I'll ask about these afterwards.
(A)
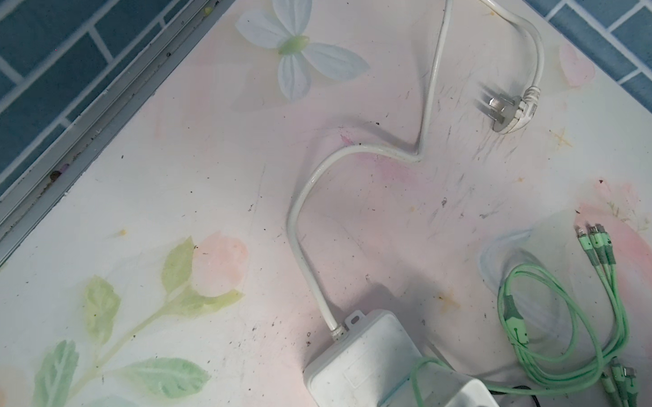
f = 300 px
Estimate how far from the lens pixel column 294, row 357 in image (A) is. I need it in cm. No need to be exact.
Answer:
22 cm
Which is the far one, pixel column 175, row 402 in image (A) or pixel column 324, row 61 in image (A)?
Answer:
Pixel column 324, row 61 in image (A)
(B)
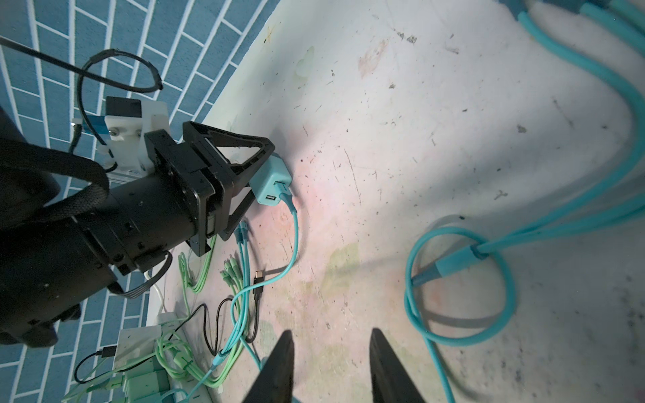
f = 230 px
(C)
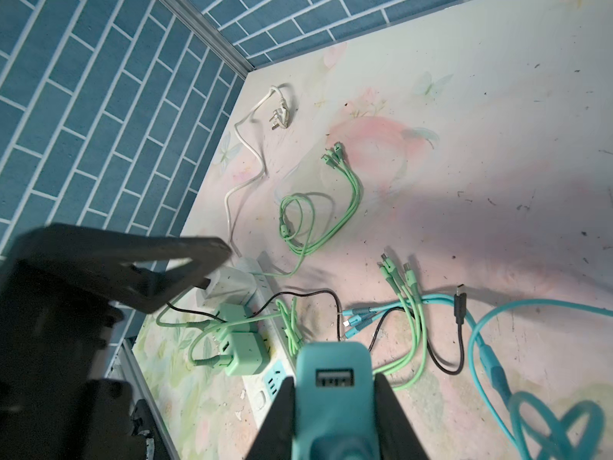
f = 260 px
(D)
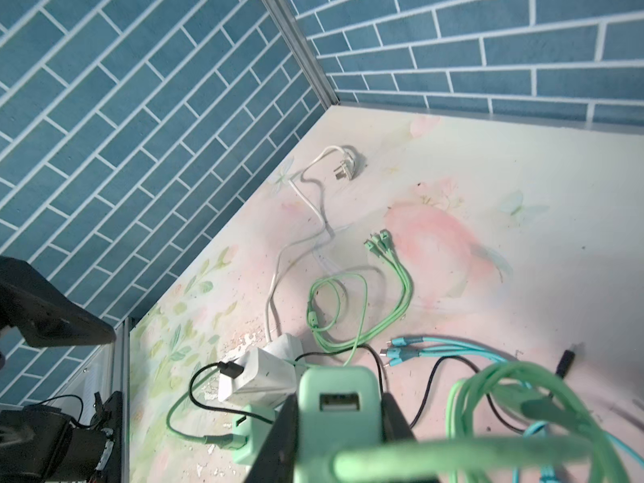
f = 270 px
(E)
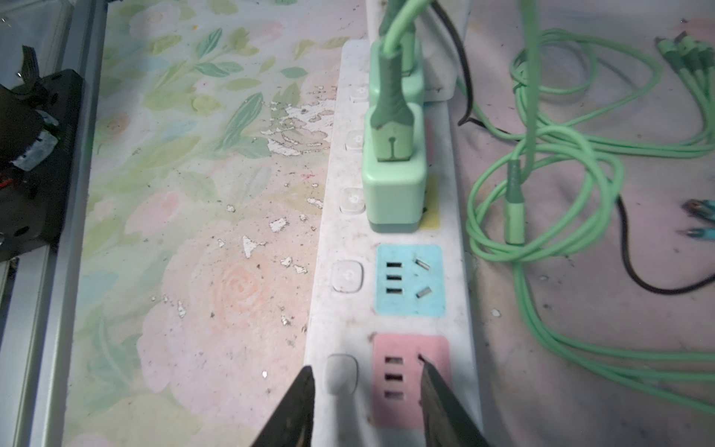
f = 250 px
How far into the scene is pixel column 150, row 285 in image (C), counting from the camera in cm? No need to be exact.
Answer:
16 cm
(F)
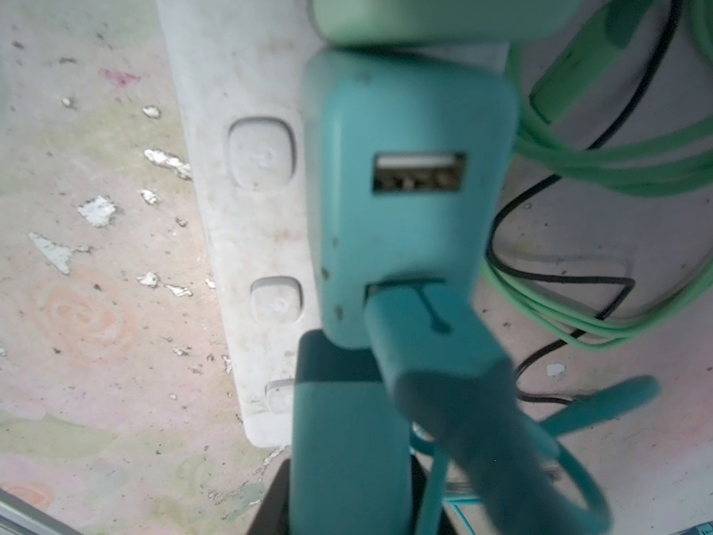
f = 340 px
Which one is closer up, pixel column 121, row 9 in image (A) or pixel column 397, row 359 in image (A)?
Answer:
Pixel column 397, row 359 in image (A)
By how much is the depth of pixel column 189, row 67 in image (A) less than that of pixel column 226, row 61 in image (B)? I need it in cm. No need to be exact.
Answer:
17 cm
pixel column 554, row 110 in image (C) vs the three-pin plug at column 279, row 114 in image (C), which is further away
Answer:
The three-pin plug at column 279, row 114 in image (C)
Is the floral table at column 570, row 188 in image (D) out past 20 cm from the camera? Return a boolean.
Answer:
True
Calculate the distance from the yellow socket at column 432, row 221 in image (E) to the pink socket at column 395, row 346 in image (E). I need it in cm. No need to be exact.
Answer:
6 cm
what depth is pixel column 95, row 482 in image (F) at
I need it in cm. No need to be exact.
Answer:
19 cm
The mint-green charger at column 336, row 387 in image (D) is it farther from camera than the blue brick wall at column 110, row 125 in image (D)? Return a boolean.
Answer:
False
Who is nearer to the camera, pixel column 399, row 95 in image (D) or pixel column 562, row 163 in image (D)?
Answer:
Pixel column 562, row 163 in image (D)
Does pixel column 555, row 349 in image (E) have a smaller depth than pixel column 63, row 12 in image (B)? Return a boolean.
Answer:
True
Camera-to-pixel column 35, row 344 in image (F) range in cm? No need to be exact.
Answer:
14 cm
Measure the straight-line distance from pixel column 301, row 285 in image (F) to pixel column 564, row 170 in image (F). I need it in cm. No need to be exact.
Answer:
10 cm
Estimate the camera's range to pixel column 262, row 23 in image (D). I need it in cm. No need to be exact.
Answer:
62 cm
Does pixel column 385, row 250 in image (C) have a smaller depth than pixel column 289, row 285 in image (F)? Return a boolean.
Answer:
False
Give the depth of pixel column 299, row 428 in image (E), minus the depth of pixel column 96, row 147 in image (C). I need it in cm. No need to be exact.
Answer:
-52 cm
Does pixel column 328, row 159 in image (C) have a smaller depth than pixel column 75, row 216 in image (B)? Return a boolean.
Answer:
False
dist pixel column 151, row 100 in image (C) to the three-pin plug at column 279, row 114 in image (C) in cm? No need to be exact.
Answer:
34 cm
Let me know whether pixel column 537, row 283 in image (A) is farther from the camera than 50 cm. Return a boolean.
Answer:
False
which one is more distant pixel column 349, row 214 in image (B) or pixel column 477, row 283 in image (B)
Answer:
Pixel column 349, row 214 in image (B)
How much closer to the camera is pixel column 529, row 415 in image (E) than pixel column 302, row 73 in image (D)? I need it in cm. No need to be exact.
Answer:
58 cm
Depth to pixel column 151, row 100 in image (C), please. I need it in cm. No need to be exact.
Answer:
64 cm
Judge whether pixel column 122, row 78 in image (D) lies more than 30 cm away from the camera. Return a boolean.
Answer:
True
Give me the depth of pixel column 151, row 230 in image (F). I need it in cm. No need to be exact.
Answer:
12 cm
